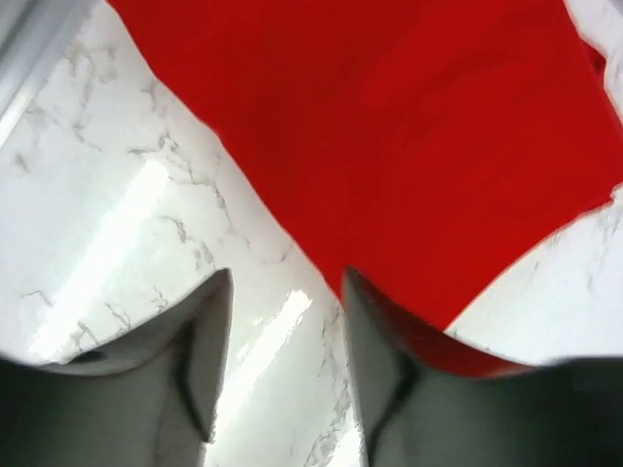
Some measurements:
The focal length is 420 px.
[request] so is the red shirt at pixel x=401, y=119 left of the tool tip or what
Return a boolean.
[reply] false
[request] How much reach is still needed along the approach axis to get level with the red shirt at pixel x=401, y=119?
[reply] ~12.4 cm
